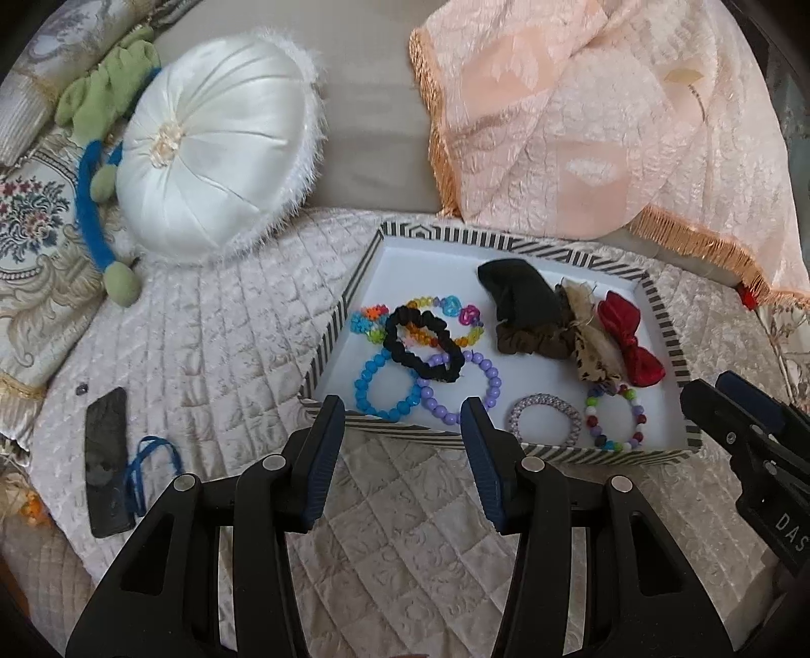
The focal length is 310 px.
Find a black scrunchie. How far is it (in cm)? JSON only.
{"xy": [403, 316], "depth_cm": 26.5}
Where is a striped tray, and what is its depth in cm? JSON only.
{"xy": [429, 243], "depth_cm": 35.0}
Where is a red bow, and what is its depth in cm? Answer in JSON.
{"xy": [620, 316], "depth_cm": 26.1}
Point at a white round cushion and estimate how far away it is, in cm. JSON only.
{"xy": [223, 133], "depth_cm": 28.0}
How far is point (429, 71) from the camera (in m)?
0.309
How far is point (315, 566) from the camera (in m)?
0.158
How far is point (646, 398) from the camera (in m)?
0.223
